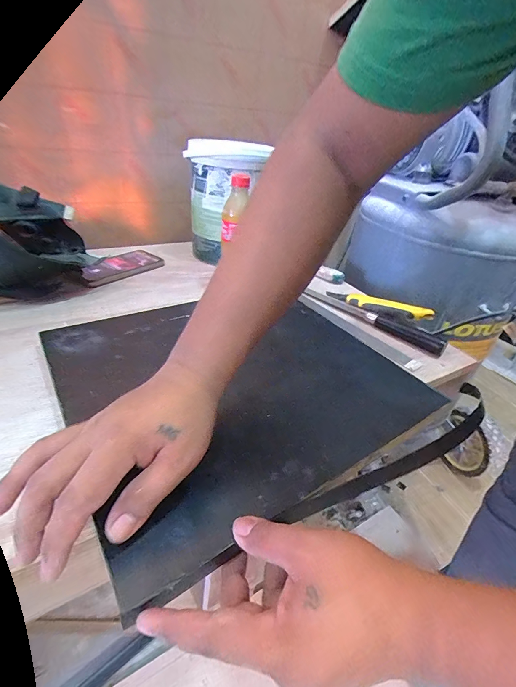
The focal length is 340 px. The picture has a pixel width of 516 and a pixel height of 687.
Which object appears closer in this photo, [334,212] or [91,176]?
[334,212]

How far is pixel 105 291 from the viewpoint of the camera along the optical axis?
564 mm

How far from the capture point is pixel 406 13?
0.201 m

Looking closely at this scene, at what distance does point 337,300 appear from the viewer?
61.8cm

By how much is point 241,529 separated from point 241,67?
0.884m

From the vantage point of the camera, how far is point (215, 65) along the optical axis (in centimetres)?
68.2

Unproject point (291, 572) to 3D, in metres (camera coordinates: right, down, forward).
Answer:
(0.020, 0.135, 0.199)

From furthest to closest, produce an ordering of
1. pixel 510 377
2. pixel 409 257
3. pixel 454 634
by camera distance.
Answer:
pixel 510 377 → pixel 409 257 → pixel 454 634

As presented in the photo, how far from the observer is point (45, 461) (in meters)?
0.225

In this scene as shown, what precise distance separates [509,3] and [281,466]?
0.334 m

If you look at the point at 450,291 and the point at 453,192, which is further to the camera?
the point at 450,291

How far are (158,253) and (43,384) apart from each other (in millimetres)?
412

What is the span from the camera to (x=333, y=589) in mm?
184

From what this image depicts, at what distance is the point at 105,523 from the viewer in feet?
0.710

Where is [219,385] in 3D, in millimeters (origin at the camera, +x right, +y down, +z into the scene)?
(-31, 34, 270)

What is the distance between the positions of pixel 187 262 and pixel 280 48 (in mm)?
503

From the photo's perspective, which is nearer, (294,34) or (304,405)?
(304,405)

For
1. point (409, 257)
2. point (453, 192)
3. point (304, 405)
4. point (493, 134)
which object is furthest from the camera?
point (409, 257)

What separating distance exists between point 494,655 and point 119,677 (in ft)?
2.193

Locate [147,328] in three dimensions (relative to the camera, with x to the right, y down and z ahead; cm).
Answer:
(-14.8, -1.9, 44.9)

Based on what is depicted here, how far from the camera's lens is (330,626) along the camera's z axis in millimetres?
177

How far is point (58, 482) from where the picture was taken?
0.215m

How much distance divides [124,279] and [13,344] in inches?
8.81
